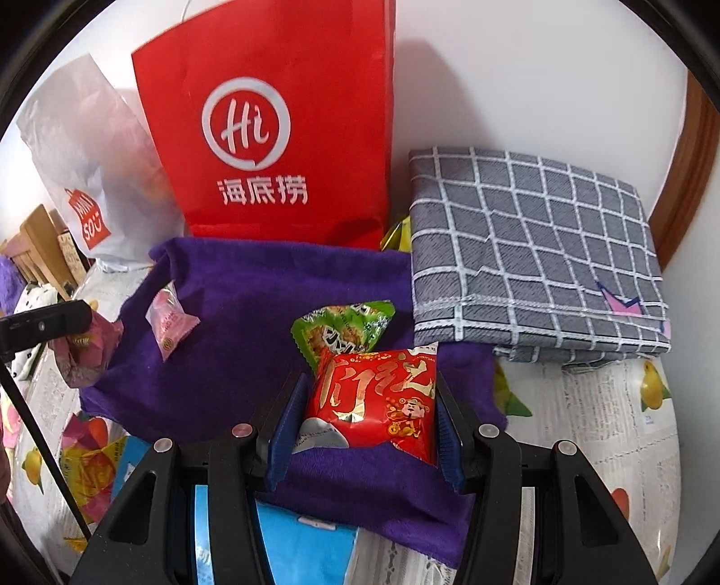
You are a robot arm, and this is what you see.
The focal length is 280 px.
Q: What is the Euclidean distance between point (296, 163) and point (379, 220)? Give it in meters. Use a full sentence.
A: In the real scene, point (296, 163) and point (379, 220) are separated by 0.090 m, point to point.
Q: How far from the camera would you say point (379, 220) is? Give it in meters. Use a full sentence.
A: From where the picture was taken, point (379, 220) is about 0.243 m away.
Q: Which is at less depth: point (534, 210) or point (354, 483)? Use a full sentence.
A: Between point (534, 210) and point (354, 483), the lens is nearest to point (354, 483).
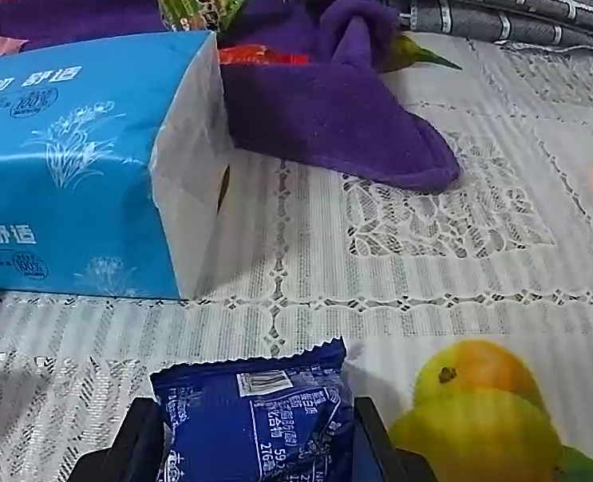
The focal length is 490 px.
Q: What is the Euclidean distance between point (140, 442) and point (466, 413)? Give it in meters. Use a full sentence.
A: In the real scene, point (140, 442) and point (466, 413) are separated by 0.085 m, point to point.
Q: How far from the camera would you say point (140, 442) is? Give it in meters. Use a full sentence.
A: From where the picture was taken, point (140, 442) is about 0.087 m away.
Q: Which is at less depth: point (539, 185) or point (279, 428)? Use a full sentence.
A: Between point (539, 185) and point (279, 428), the lens is nearest to point (279, 428).
